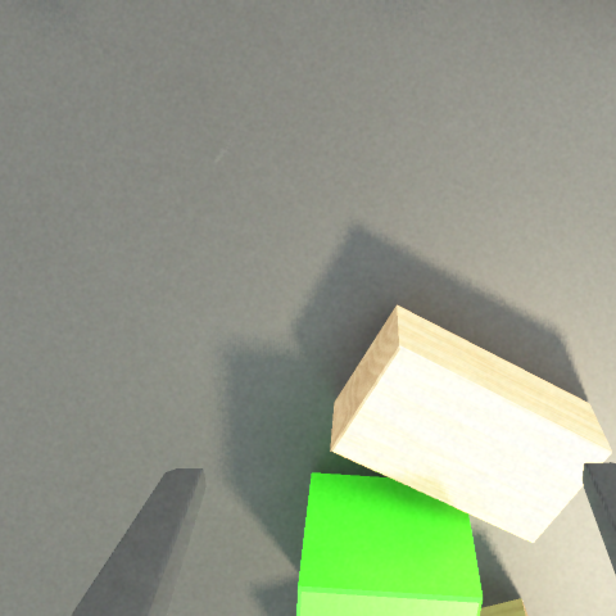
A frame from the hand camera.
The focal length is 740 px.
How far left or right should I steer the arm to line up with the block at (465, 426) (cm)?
Roughly 2.0cm to the right for the block at (465, 426).
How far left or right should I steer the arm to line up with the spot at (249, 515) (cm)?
Roughly 4.3cm to the left for the spot at (249, 515).
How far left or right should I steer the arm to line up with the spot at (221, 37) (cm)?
Roughly 4.0cm to the left for the spot at (221, 37).
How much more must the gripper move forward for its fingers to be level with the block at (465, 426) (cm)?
The block at (465, 426) is 5.1cm ahead.
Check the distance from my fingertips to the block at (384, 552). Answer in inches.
2.9in in a straight line.
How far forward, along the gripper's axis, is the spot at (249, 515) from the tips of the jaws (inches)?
Around 3.0in forward.
